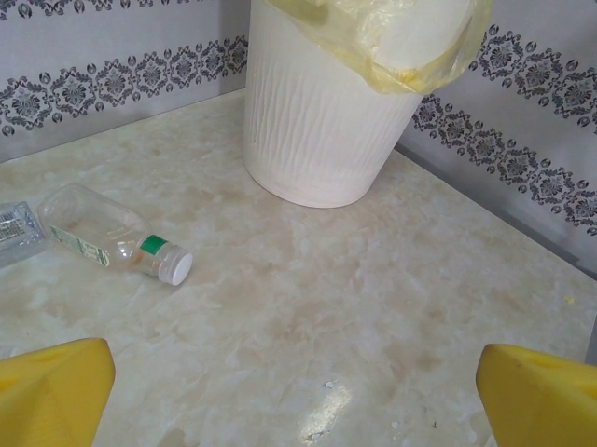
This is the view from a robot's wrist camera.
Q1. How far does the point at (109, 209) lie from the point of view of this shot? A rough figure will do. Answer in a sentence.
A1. The estimated depth of the point at (109, 209) from the camera is 42 centimetres.

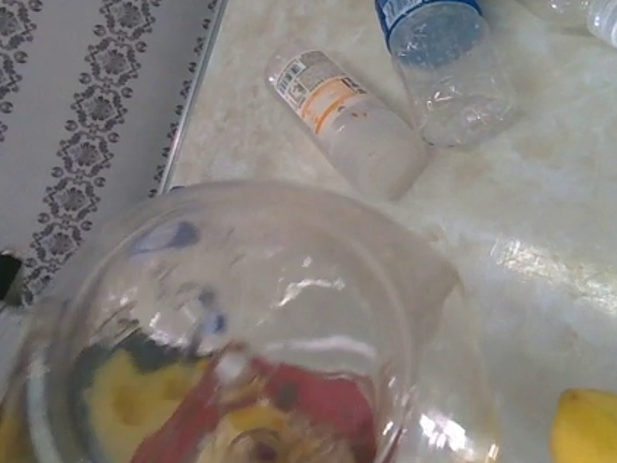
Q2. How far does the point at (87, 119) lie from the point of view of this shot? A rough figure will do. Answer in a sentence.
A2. The estimated depth of the point at (87, 119) from the camera is 68 centimetres.

